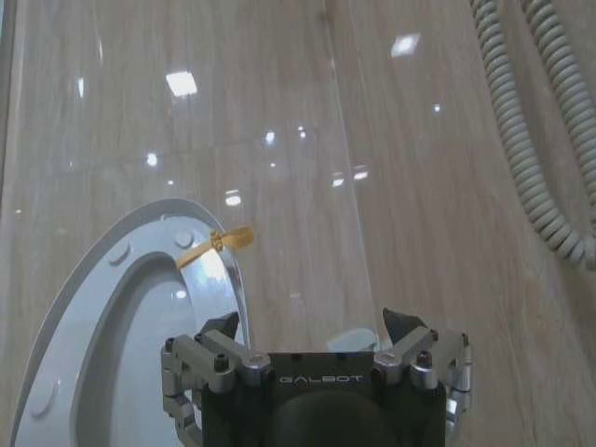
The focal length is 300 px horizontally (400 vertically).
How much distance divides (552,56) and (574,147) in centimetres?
5.7

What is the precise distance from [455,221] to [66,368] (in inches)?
22.40

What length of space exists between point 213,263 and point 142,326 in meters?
0.151

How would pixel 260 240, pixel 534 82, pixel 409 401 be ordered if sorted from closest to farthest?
pixel 409 401
pixel 534 82
pixel 260 240

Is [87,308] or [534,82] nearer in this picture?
[534,82]

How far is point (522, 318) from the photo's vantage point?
11.46 inches

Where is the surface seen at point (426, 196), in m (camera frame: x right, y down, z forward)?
(0.189, -0.035, 0.456)

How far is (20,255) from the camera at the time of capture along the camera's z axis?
2.606ft

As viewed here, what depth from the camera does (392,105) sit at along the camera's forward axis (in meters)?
0.551

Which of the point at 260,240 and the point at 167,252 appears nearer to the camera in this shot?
the point at 167,252

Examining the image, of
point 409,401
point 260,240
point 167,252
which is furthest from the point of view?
point 260,240

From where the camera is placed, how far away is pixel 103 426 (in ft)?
1.534

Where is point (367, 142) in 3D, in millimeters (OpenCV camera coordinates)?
(155, -149, 709)

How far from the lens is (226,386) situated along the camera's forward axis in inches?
4.87

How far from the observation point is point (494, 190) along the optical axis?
31.2 cm

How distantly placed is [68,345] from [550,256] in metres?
0.610

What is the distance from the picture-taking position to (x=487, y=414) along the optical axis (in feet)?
1.184

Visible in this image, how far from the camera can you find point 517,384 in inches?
12.08

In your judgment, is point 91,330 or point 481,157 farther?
point 91,330

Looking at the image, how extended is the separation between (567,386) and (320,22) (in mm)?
950

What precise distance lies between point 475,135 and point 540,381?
0.193 meters

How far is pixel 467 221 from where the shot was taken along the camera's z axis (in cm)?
36.3

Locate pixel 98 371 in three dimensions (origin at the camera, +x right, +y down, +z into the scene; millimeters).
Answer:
(-315, 168, 470)
